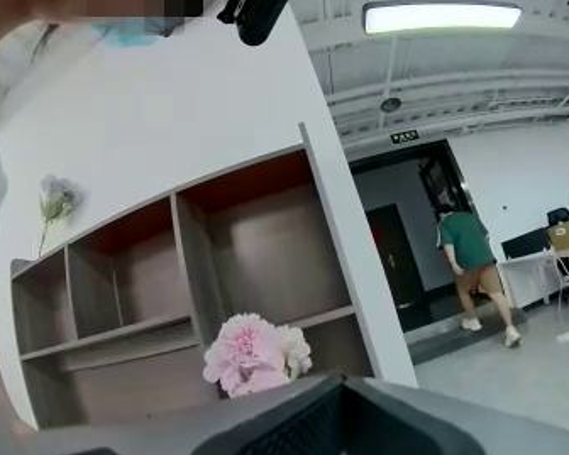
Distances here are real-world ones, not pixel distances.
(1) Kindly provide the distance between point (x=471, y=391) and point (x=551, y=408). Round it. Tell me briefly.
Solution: Approximately 64cm.
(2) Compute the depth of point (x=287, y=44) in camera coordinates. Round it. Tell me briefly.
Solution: 70cm from the camera.
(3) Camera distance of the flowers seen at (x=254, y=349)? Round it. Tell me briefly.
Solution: The flowers seen at (x=254, y=349) sit about 25cm away.
